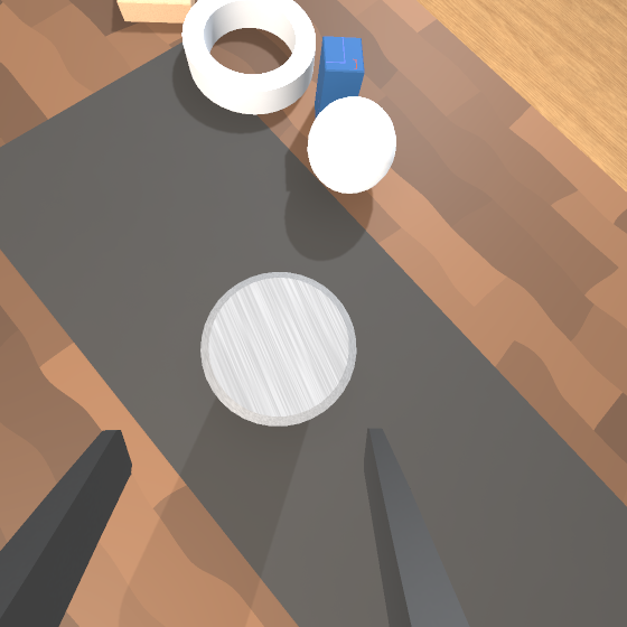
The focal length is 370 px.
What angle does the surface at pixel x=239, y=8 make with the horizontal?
90°
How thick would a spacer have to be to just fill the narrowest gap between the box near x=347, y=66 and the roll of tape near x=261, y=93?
0.014 m
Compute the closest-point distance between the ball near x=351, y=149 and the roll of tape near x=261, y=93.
0.046 m
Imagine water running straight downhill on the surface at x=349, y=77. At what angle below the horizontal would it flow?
89°
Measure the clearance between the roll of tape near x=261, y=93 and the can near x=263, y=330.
0.185 m
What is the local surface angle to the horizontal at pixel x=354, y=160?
52°
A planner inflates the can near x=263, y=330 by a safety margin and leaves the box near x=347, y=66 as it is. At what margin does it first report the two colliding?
0.170 m
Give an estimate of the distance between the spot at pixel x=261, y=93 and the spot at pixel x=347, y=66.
0.076 m
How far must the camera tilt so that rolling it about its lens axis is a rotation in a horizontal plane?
14°
